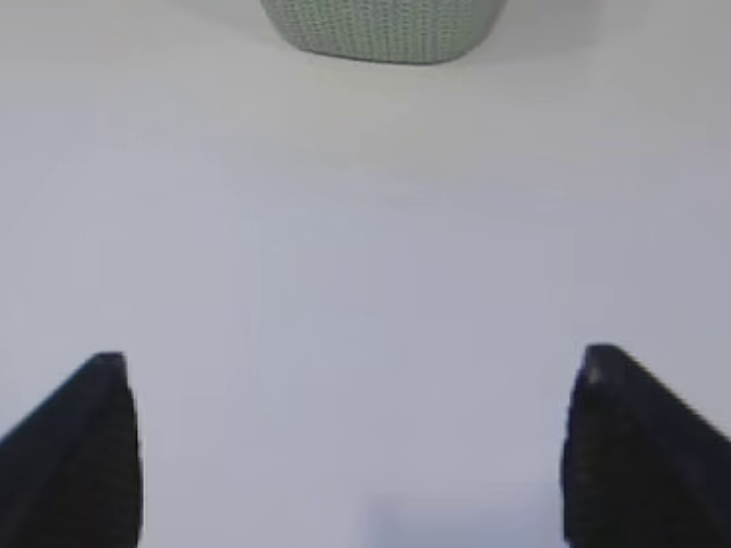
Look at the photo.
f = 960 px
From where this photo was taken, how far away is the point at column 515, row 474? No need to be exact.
The point at column 515, row 474 sits about 43 centimeters away.
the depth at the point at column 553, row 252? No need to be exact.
49 centimeters or so.
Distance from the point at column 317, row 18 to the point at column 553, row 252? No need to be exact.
Around 18 centimeters, point to point.
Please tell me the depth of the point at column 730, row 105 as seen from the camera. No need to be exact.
Maybe 53 centimeters.
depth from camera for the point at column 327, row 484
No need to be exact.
It's about 43 centimeters away.
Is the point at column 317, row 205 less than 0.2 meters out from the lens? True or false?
False.
